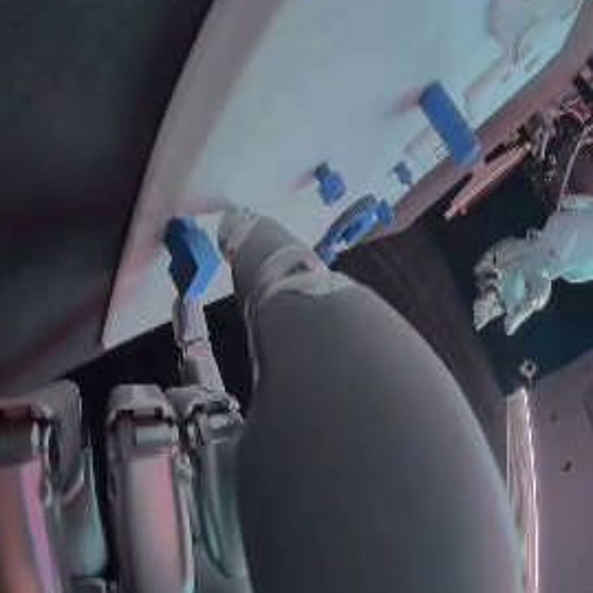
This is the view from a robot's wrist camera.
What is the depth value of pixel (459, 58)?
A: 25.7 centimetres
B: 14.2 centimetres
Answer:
B
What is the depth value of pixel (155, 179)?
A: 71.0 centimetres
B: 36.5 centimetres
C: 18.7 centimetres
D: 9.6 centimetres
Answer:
D
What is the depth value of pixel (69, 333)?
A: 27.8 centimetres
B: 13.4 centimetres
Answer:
B
